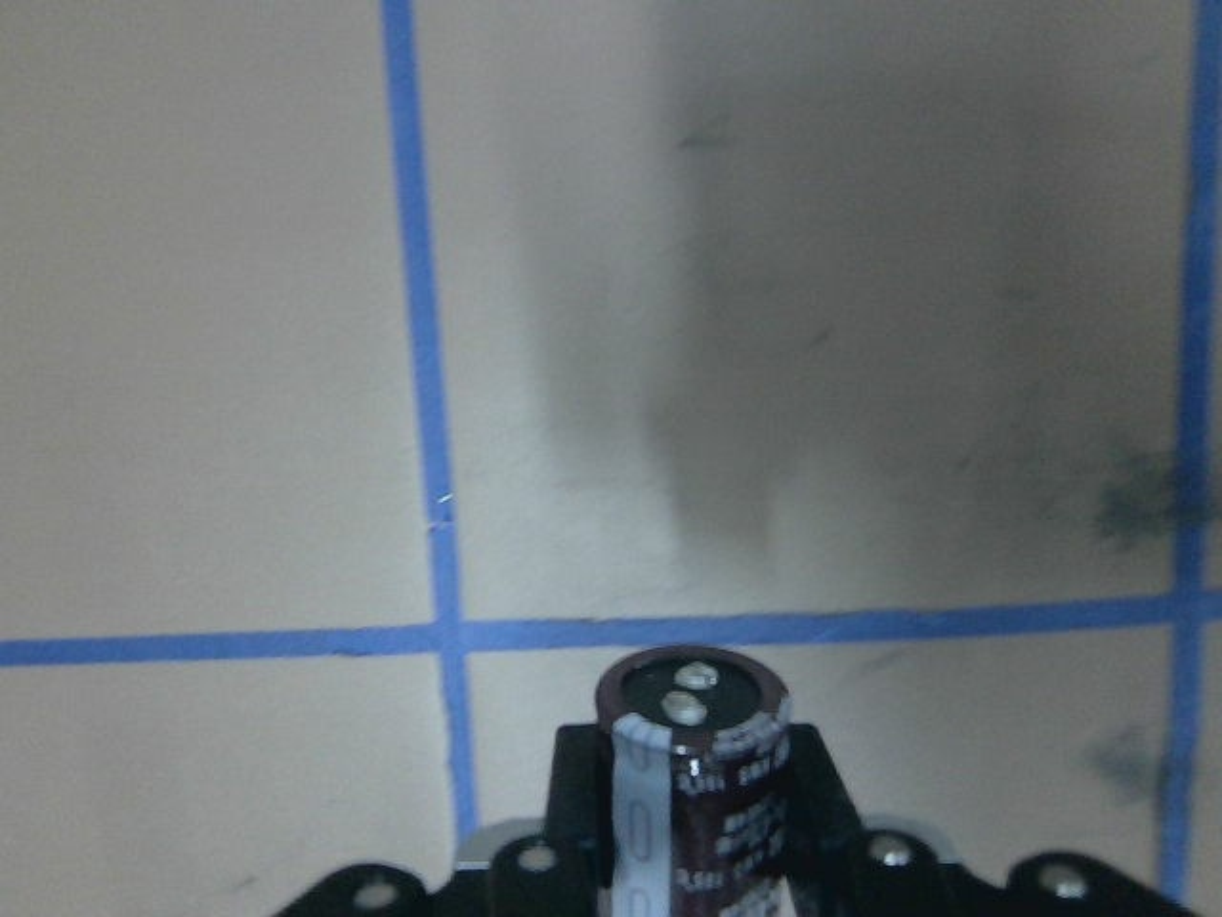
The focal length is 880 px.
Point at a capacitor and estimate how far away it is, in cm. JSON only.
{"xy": [694, 717], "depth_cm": 13.4}
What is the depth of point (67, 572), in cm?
31.3
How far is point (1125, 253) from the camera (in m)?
0.269
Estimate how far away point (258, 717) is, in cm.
31.6
